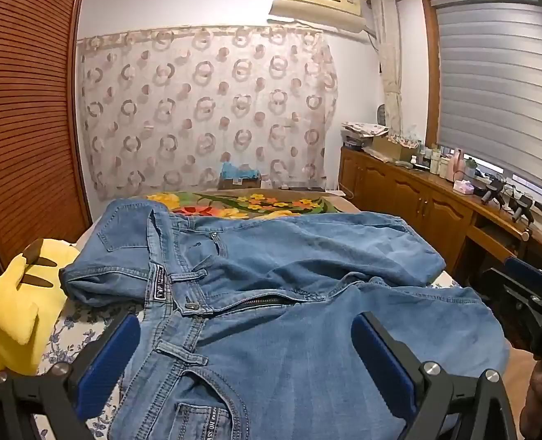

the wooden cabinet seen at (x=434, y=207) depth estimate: 133.4 centimetres.
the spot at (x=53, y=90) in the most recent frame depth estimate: 69.4 centimetres.
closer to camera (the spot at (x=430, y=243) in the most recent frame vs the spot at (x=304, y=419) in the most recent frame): The spot at (x=304, y=419) in the most recent frame.
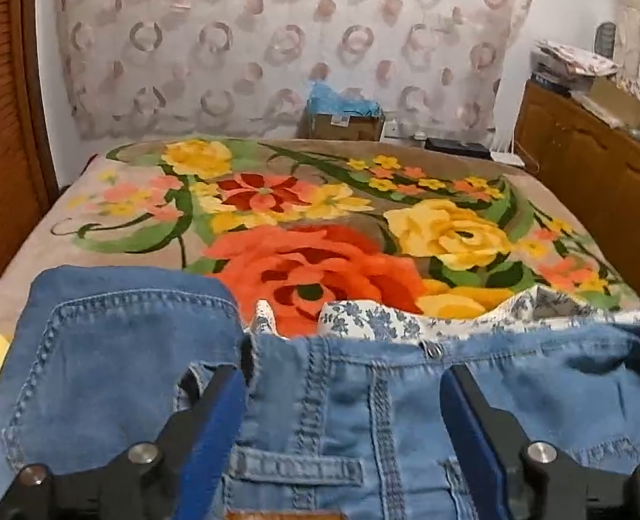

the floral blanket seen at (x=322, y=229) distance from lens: 87.4 centimetres.
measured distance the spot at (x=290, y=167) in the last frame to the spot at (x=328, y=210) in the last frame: 23.1 centimetres.
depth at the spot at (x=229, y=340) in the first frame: 25.7 centimetres.
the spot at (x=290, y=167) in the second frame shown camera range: 110.0 centimetres.
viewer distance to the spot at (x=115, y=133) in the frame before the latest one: 176.2 centimetres.
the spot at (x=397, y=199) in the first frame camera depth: 168.4 centimetres.
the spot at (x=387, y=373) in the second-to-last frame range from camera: 7.1 centimetres.
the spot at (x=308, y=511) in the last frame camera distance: 14.0 centimetres.
